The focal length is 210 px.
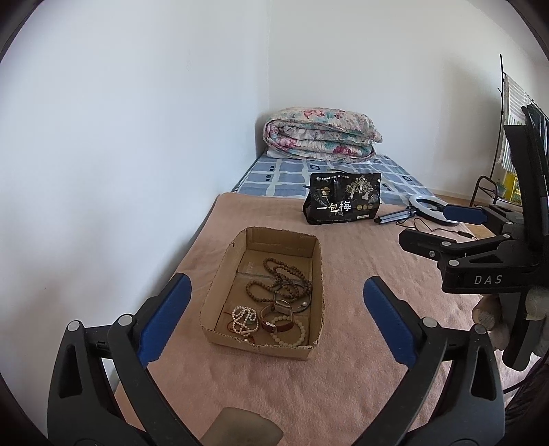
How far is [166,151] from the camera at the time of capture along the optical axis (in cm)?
39.5

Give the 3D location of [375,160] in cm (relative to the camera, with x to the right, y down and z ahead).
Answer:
(72.9, -40.6, 138.4)

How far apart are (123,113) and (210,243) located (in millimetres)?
365

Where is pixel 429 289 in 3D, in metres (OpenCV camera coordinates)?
(0.352, 0.166, 0.366)

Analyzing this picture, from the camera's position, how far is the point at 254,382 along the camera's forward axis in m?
0.23

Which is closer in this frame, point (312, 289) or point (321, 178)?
point (312, 289)

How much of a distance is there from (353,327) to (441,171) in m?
2.08

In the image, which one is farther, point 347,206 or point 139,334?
point 347,206

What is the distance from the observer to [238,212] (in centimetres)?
65.0

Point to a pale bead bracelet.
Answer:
[290,335]

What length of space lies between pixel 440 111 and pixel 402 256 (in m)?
1.81

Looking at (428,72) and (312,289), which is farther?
(428,72)

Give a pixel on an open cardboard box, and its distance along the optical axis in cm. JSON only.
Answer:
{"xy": [264, 291], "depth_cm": 38.6}

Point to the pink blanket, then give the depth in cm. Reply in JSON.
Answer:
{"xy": [343, 377], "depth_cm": 23.6}

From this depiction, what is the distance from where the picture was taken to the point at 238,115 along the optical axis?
847 mm

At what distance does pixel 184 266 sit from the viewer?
431mm

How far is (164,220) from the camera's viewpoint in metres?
0.41

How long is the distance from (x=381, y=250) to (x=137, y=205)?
22.18 inches

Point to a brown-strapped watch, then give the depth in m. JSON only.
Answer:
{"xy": [278, 322], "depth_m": 0.323}

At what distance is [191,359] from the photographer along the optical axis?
10.13 inches

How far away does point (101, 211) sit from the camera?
9.29 inches

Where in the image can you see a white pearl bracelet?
[243, 319]
